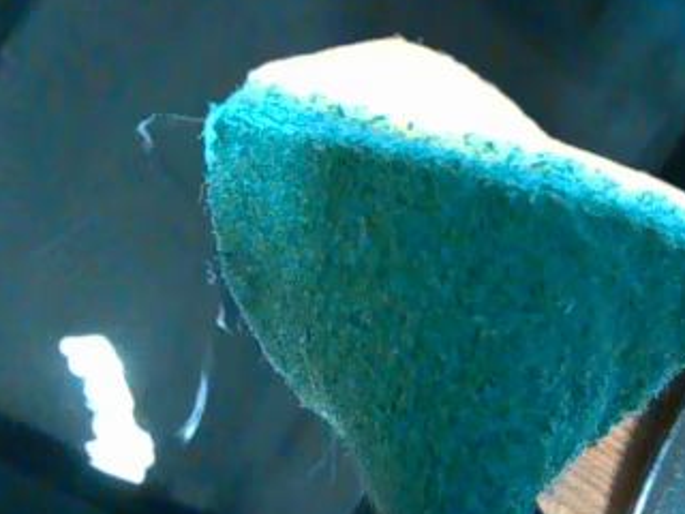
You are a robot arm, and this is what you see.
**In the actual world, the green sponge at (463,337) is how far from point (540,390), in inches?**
That's roughly 0.4in.

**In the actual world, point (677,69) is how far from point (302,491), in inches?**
That's roughly 7.0in.

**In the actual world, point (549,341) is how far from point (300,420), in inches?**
That's roughly 6.6in.

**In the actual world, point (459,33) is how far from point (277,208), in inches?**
That's roughly 6.0in.

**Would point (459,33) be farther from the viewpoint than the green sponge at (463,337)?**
Yes.

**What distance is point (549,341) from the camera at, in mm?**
Looks like 62mm.

